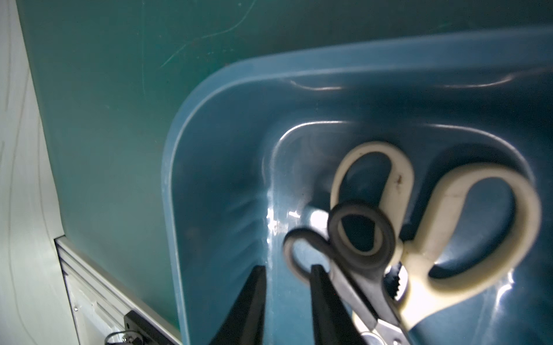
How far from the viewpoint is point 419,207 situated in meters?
0.100

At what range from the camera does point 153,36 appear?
156 mm

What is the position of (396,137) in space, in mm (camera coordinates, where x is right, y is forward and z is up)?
(60, 98, 16)

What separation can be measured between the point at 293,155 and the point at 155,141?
0.137 meters

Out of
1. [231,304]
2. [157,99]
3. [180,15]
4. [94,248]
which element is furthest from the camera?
[94,248]

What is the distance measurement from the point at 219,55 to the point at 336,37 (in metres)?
0.078

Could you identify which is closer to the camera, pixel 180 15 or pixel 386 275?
pixel 386 275

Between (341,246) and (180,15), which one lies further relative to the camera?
(180,15)

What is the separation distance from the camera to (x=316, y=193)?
12.2 cm

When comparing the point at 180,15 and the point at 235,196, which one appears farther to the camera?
the point at 180,15

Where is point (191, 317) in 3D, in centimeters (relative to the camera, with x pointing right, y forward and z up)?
(-4.2, 9.7, -6.7)

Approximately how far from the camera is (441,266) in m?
0.101

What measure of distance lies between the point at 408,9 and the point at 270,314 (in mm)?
203

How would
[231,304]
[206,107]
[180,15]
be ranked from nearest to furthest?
1. [206,107]
2. [231,304]
3. [180,15]

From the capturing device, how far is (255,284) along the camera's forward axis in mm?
83

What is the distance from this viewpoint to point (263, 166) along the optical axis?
12.7 centimetres

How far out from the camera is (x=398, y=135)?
97 mm

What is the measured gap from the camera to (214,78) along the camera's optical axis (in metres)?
0.068

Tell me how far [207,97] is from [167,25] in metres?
0.127

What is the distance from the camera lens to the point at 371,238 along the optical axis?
4.29 inches

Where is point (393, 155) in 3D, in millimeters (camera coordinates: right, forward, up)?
(57, 94, 7)

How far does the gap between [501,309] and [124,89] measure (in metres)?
0.301

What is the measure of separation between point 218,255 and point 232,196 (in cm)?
3.2
